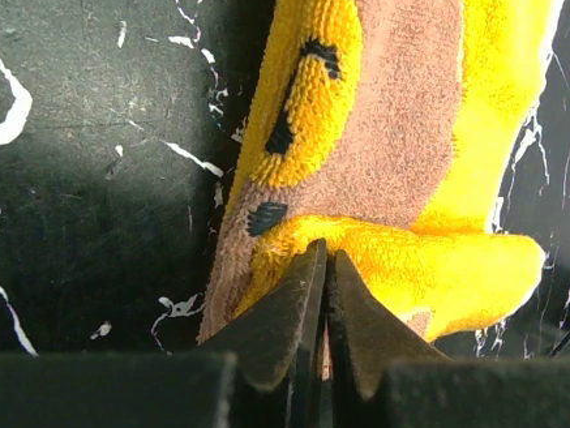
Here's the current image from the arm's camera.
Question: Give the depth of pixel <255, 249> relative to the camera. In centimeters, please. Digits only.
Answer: 13

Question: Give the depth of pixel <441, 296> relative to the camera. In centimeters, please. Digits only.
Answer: 17

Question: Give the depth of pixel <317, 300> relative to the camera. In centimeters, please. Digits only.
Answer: 12

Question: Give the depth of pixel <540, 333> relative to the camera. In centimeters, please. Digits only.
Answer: 36

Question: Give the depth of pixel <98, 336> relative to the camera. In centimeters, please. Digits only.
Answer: 12

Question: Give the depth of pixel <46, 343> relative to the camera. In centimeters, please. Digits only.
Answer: 12

